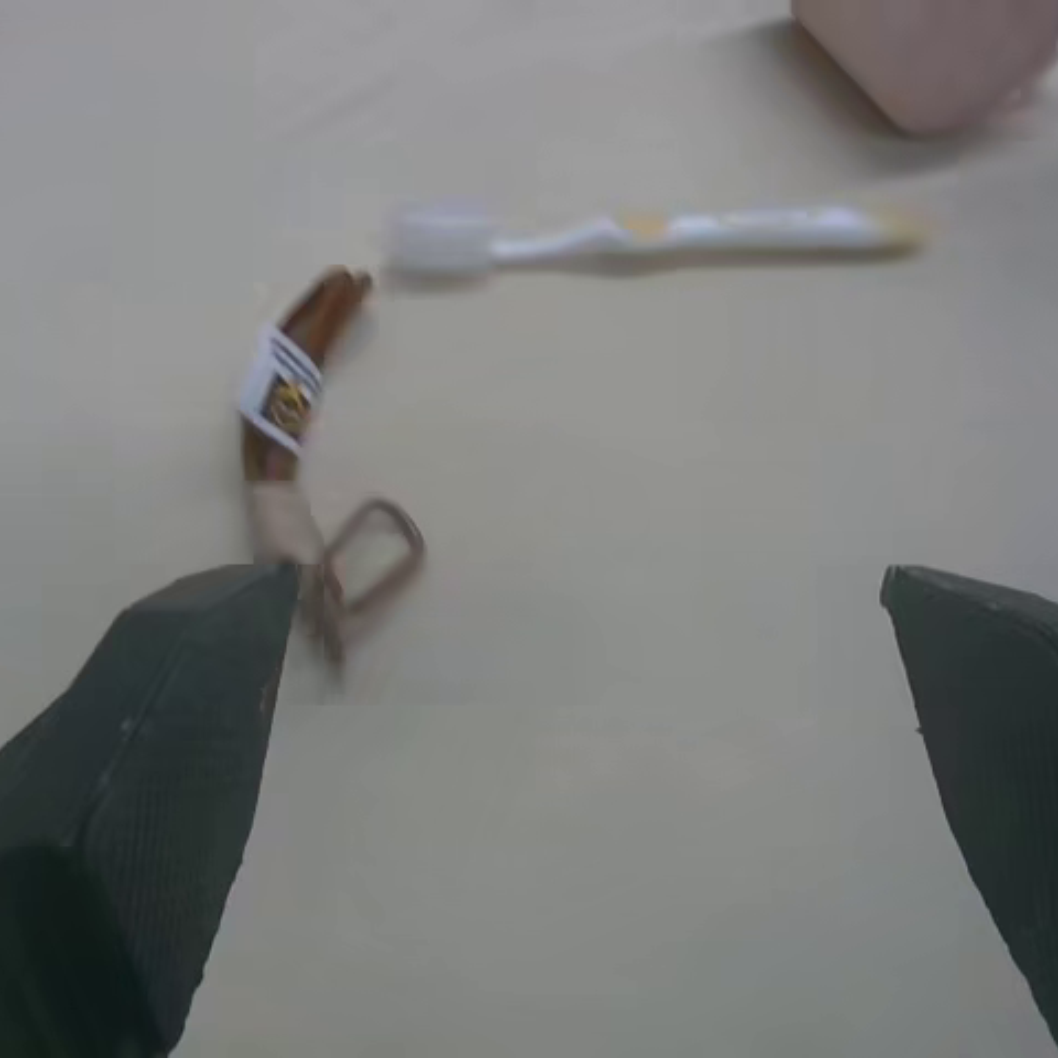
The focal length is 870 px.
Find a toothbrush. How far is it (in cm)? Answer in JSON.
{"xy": [435, 241], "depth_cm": 30.4}
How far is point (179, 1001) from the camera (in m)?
0.07
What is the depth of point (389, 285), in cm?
29.6
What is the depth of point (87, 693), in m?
0.07
